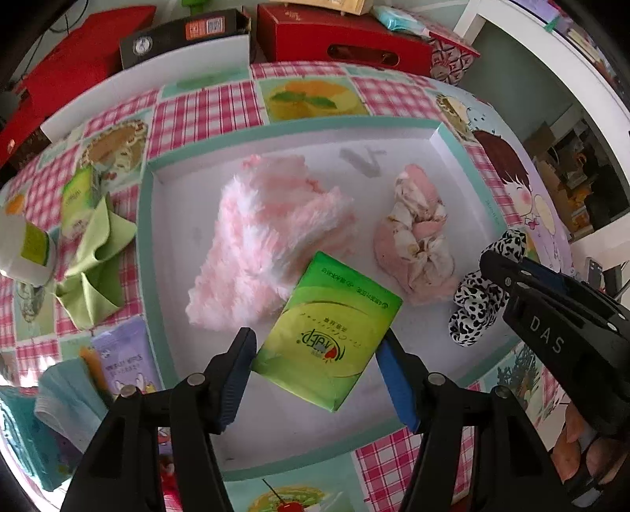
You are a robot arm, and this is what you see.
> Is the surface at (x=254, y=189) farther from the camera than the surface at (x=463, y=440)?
No
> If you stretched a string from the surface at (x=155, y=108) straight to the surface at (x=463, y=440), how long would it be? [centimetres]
roughly 48 cm
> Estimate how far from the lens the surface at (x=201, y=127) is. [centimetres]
I'd estimate 19 cm.
